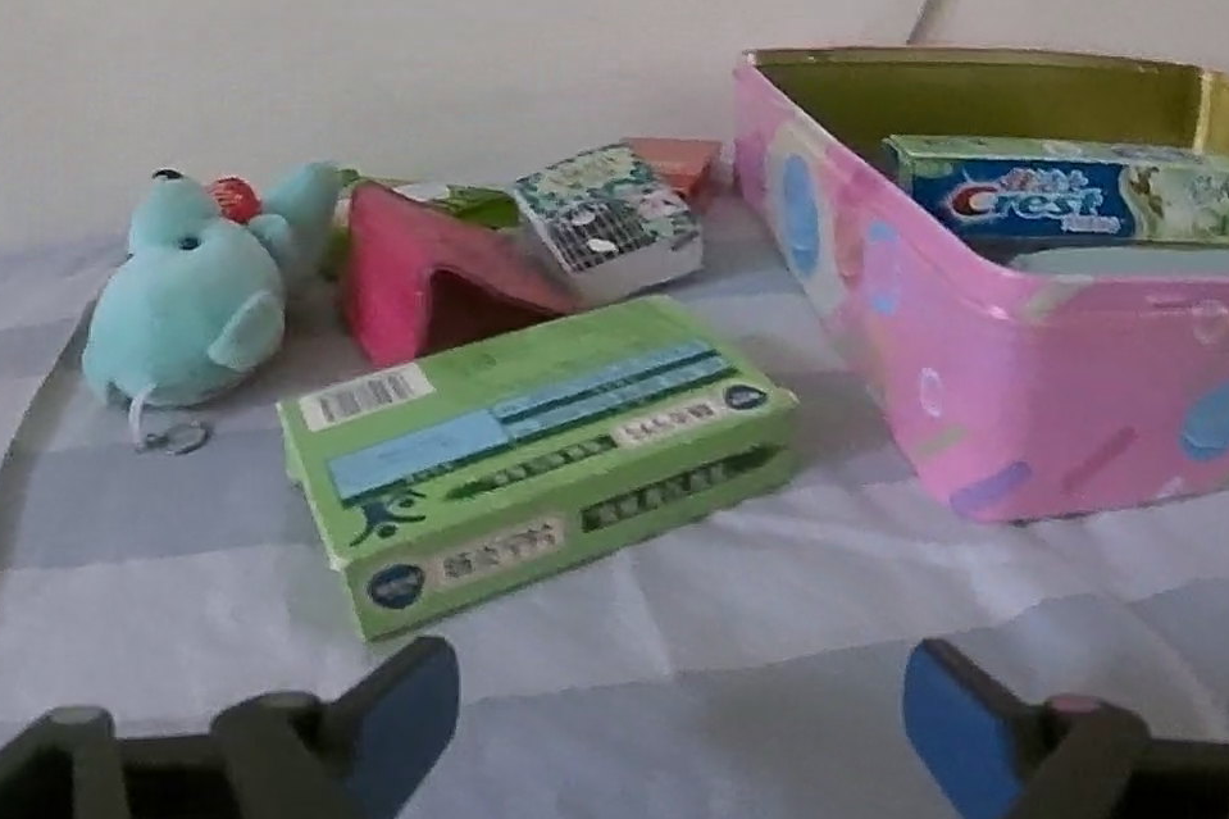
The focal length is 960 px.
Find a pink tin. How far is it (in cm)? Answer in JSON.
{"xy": [1189, 377], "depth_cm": 23.0}
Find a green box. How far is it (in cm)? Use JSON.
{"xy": [537, 454], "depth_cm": 23.4}
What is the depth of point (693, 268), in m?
0.372
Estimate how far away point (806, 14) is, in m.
0.497
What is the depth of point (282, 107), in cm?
46.8
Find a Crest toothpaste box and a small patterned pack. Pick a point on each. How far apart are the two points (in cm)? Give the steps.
Crest toothpaste box: at (1092, 194), depth ≈ 40.4 cm
Small patterned pack: at (610, 224), depth ≈ 36.2 cm
Difference in the image plane ≈ 22.0 cm
Depth difference = 40.4 - 36.2 = 4.2 cm
Total distance = sqrt(difference in the image plane^2 + depth difference^2) = sqrt(22.0^2 + 4.2^2) = 22.4 cm
